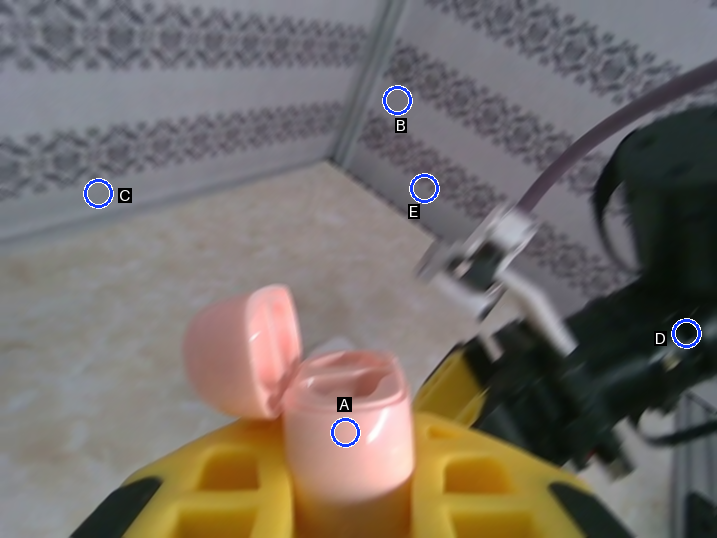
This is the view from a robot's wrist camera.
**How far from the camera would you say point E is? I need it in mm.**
836 mm.

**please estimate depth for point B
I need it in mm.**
804 mm.

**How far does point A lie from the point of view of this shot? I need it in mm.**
61 mm.

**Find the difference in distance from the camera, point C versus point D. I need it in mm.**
335 mm.

